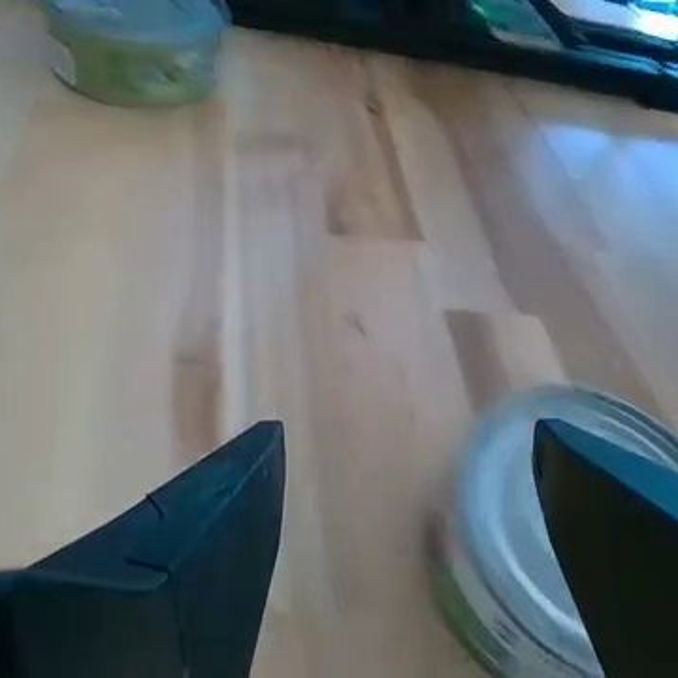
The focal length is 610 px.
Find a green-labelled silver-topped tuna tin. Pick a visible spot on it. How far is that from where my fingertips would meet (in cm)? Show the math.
Where the fingertips would meet: pixel (420, 443), depth ≈ 10.9 cm
Green-labelled silver-topped tuna tin: pixel (132, 46), depth ≈ 27.6 cm
Ahead = object depth − fingertip depth = 27.6 − 10.9 = 16.7 cm
Right of the fingertips ≈ -11.5 cm
Down from the fingertips ≈ -15.2 cm
Straight-line distance = √(ahead² + right² + down²) = √(16.7² + (-11.5)² + (-15.2)²) = 25.3 cm
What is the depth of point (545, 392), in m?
0.19
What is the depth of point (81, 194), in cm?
24.7
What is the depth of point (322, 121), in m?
0.33
